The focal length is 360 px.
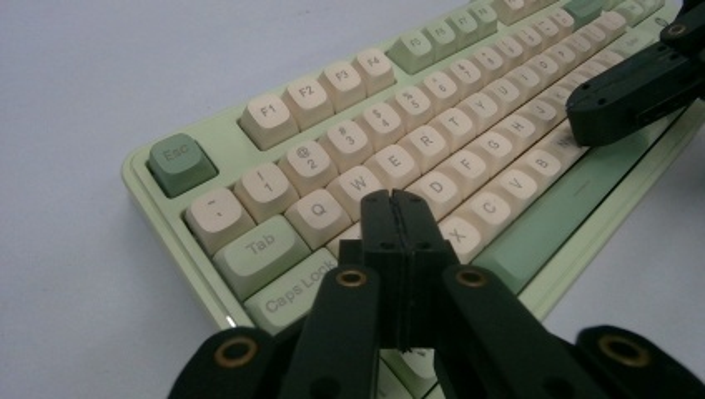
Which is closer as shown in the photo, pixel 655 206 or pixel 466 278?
pixel 466 278

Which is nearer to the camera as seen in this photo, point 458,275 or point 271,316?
point 458,275

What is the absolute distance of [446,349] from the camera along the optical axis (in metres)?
0.071

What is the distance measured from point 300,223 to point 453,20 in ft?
0.475

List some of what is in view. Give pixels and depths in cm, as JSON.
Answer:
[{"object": "green Esc key", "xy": [180, 157], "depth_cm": 12.7}]

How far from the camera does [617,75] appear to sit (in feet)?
0.480

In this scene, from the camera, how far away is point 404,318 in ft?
0.253

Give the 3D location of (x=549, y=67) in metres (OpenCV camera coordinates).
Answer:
(0.105, -0.071, 0.192)

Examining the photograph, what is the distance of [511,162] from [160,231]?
14.3cm

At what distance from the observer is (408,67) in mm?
179

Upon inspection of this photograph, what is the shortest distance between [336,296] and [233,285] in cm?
6.0

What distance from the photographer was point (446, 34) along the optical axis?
188 mm

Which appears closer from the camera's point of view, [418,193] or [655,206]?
[418,193]

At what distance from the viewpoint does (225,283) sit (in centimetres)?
11.5

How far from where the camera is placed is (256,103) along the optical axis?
0.470ft

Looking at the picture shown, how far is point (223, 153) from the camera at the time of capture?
5.54 inches

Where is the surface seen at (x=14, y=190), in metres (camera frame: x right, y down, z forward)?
(-0.147, -0.004, 0.156)

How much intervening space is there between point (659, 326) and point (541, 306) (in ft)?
0.220
